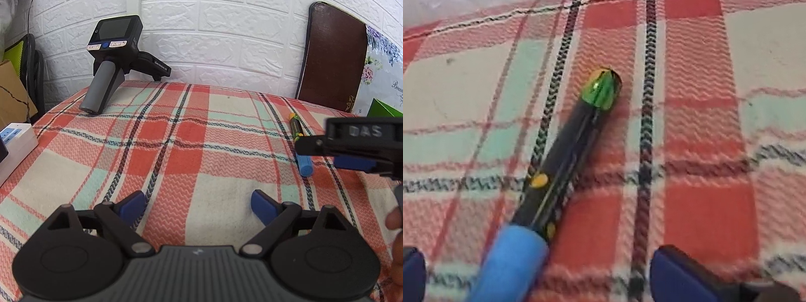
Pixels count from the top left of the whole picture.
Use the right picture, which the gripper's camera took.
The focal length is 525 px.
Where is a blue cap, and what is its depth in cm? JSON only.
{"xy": [506, 295], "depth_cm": 15.8}
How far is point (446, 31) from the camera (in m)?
0.354
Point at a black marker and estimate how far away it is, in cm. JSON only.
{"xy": [566, 158], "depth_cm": 19.5}
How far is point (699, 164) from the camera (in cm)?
18.7
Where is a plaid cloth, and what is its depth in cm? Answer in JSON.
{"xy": [776, 74], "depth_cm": 21.2}
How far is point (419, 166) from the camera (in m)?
0.239
